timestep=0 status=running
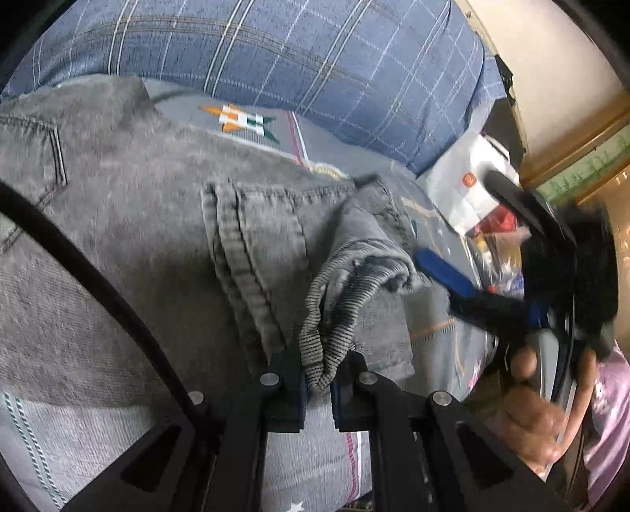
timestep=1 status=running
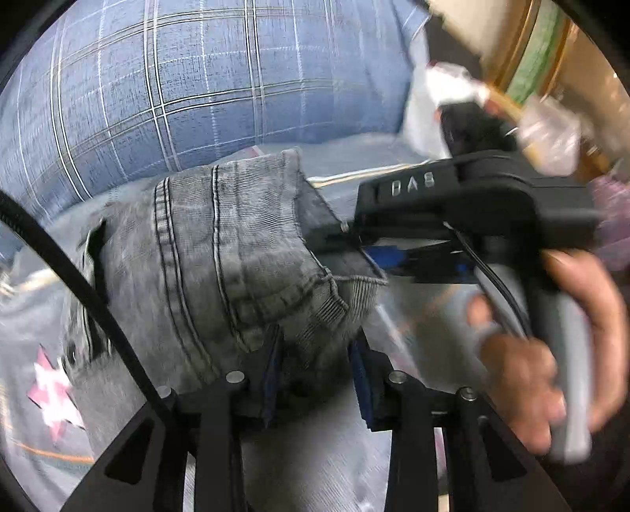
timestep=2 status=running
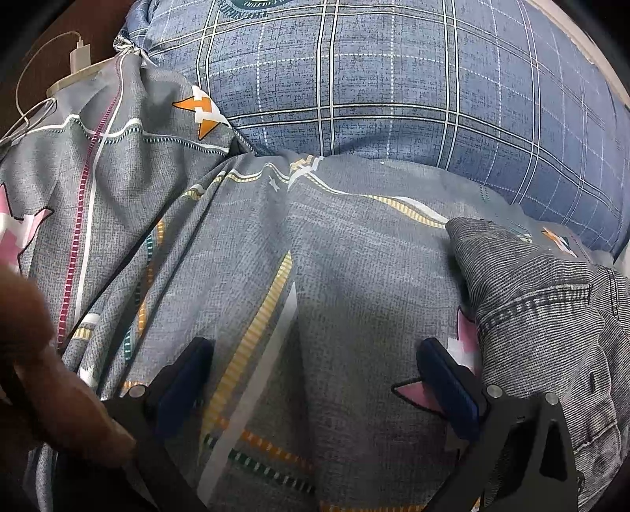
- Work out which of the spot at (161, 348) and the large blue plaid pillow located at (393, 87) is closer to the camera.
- The spot at (161, 348).
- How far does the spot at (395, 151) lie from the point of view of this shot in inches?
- 10.4 inches.
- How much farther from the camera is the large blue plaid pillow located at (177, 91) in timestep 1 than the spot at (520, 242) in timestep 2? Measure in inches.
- 5.0 inches.
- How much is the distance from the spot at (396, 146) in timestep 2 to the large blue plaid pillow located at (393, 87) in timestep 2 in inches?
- 3.1 inches.
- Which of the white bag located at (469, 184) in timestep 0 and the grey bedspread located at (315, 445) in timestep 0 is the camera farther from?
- The white bag.
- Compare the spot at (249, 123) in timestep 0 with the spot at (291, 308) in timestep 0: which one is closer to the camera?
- The spot at (291, 308) in timestep 0.
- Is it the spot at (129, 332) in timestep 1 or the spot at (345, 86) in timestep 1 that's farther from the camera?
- The spot at (345, 86) in timestep 1.
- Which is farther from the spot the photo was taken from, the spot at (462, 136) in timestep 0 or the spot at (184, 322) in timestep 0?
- The spot at (462, 136) in timestep 0.
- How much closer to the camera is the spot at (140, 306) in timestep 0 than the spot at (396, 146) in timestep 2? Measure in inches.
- 6.4 inches.
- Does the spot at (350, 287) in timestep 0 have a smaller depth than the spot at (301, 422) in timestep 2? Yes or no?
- No.
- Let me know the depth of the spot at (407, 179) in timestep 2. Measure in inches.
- 9.1 inches.
